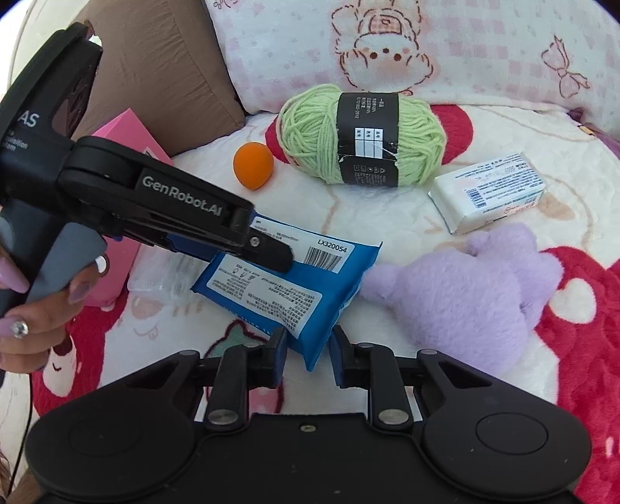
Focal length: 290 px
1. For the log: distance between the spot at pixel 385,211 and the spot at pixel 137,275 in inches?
8.4 in
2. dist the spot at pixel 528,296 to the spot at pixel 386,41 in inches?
10.5 in
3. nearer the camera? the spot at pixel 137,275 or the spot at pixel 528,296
the spot at pixel 528,296
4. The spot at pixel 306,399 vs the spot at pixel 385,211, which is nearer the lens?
the spot at pixel 306,399
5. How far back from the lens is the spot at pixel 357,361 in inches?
3.8 in
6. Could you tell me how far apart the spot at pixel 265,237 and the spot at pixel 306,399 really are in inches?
3.6 in
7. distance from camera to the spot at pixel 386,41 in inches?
8.5 in
